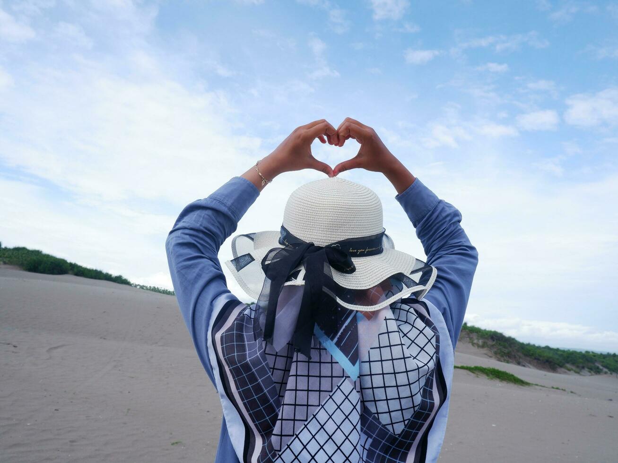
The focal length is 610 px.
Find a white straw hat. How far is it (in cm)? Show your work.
Location: (326, 229)
Edge pixels: (235, 236), (435, 270)
Apparent span = √((435 - 235)² + (270 - 236)²) = 203 px
Actual span ≈ 37.8 cm
Distance = focal length × actual span / apparent span = 610 × 37.8 / 203 = 113.6 cm
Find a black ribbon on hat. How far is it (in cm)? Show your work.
Location: (314, 281)
Edge pixels: (265, 339), (383, 229)
Apparent span = √((383 - 265)² + (339 - 229)²) = 161 px
Actual span ≈ 27.8 cm
Distance = focal length × actual span / apparent span = 610 × 27.8 / 161 = 105.3 cm
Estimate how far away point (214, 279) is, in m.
1.172
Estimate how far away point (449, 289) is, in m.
1.224
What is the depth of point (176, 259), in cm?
120.3
